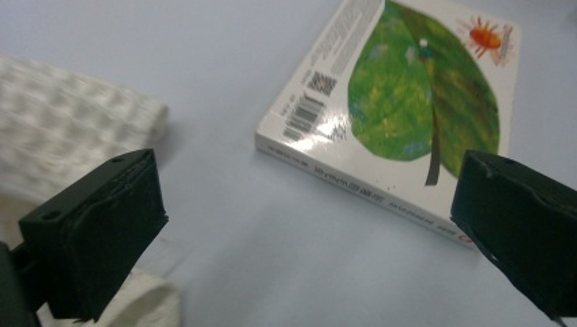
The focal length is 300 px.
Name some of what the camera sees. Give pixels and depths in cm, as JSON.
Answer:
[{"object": "cloth", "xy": [67, 128], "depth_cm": 14.2}]

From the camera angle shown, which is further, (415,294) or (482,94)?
(482,94)

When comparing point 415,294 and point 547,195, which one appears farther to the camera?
point 415,294

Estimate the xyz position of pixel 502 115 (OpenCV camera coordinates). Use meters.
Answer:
(0.128, -0.029, 0.176)

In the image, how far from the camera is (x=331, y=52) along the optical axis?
18.8 cm

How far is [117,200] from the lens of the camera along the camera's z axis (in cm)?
6.5

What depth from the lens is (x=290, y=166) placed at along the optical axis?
167 mm

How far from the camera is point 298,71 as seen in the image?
0.584ft

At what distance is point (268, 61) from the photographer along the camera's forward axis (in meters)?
0.20

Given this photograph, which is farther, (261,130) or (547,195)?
(261,130)

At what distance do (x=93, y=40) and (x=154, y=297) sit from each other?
6.88 inches

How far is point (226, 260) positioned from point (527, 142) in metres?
0.20

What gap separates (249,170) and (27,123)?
108 mm

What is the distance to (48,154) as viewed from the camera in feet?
0.46

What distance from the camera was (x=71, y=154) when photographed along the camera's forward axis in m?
0.14

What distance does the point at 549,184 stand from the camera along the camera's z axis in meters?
0.06

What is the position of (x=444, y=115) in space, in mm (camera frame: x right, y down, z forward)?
(90, -28, 171)

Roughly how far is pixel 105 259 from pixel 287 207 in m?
0.10
